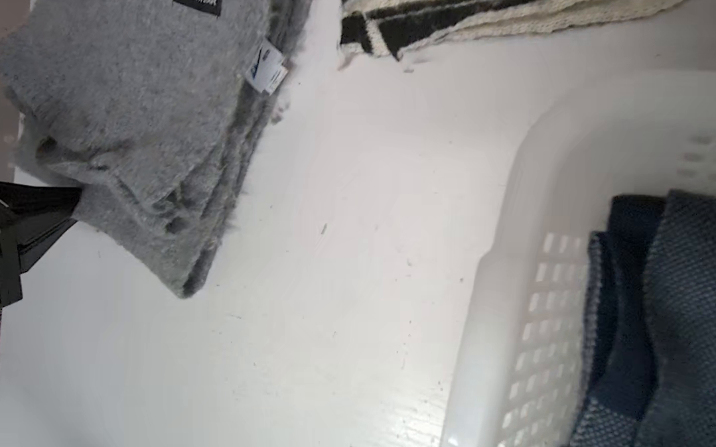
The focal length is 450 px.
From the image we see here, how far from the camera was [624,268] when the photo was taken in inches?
6.32

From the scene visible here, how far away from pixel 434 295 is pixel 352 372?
0.077m

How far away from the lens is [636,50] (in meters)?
0.211

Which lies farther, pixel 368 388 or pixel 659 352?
pixel 368 388

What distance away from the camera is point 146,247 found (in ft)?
1.239

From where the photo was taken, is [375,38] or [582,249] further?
[375,38]

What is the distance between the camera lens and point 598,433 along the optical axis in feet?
0.505

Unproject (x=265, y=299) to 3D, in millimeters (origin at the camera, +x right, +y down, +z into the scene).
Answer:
(-64, 52, 339)

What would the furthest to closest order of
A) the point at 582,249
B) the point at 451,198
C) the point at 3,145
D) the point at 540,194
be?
the point at 3,145, the point at 451,198, the point at 582,249, the point at 540,194

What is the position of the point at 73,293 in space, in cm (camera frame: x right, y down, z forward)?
(-26.6, 6.3, 47.0)

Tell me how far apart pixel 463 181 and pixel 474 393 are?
0.137 metres

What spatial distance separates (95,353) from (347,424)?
27.7 centimetres

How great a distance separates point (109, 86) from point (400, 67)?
0.787 ft

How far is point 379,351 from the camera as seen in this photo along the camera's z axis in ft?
0.939

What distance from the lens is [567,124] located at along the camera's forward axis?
13.6cm

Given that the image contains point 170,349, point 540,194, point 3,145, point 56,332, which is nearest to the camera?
point 540,194

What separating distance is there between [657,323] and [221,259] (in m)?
0.302

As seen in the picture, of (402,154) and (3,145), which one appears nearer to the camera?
(402,154)

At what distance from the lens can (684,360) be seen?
0.500 feet

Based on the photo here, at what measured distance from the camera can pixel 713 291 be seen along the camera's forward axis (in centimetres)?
14.9

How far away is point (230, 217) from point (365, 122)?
133 millimetres

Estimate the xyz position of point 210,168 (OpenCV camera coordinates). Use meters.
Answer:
(-0.103, -0.037, 0.339)

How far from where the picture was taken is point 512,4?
21.8 centimetres
